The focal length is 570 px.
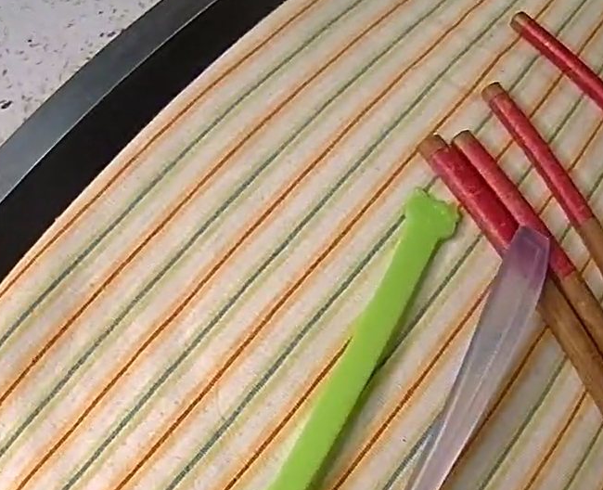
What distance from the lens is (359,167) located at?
5.90 inches

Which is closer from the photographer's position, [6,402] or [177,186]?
[6,402]

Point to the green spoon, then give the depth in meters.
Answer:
[337, 406], 0.122 meters

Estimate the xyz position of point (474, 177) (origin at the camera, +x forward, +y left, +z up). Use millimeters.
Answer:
(146, -45, 19)

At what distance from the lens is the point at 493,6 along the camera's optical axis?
0.178 meters

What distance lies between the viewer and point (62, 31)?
224 millimetres

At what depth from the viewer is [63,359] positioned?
127mm

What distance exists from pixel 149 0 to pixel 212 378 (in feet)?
0.589

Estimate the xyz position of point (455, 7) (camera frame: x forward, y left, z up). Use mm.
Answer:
(177, -52, 82)

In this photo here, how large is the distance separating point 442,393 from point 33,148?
16.3 cm

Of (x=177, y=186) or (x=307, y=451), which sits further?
(x=177, y=186)

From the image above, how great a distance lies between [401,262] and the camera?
13.7 cm

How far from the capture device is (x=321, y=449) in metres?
0.118

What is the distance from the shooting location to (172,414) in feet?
0.405

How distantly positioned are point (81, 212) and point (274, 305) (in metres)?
0.057

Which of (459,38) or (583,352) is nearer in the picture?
(583,352)

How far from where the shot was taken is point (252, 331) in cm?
13.2
